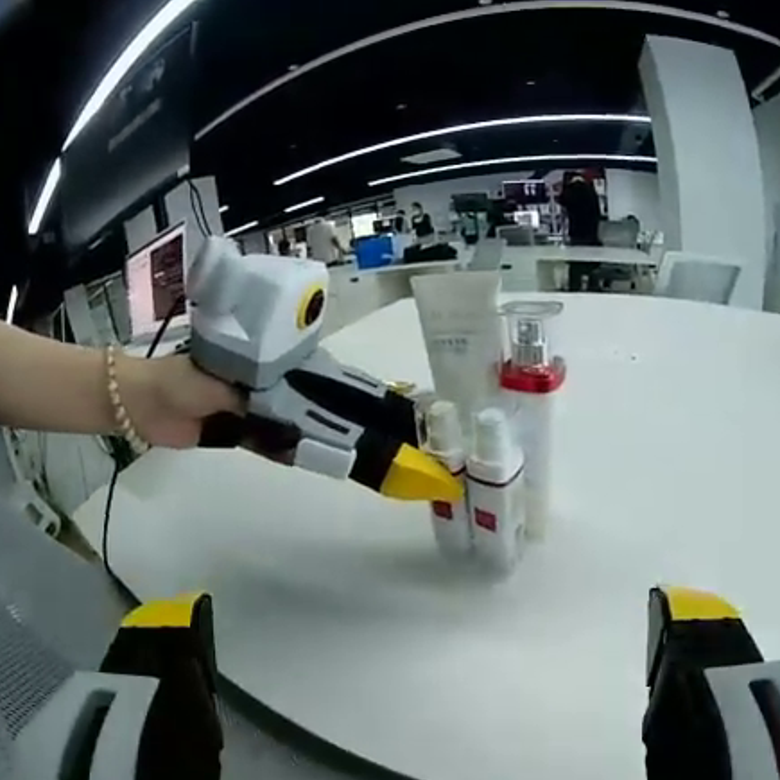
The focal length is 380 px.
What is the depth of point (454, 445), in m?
0.22
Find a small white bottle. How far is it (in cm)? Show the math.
Position in the image: (495, 465)
Edge pixels: (468, 489), (522, 489)
Size in the image = 522 − 468 = 54 px
Real size ≈ 3.2 cm
Distance = focal length × real size ÷ size in the image = 380 × 3.2 ÷ 54 = 22.5 cm
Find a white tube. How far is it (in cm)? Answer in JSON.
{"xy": [456, 302], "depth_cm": 23.2}
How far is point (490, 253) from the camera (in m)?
2.10
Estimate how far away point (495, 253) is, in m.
2.06
